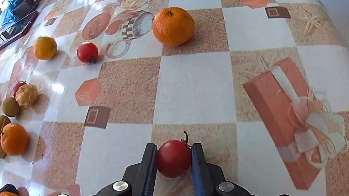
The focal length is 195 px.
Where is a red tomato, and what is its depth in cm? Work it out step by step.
Location: (173, 158)
Endpoints: (169, 139), (178, 176)
Apparent size = sqrt((178 - 169)^2 + (176 - 139)^2) = 38 px
True size: about 2.3 cm
Depth = focal length * true size / apparent size = 195 * 2.3 / 38 = 11.8 cm
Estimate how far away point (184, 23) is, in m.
0.157
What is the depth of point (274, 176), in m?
0.109
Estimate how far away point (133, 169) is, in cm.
9.4
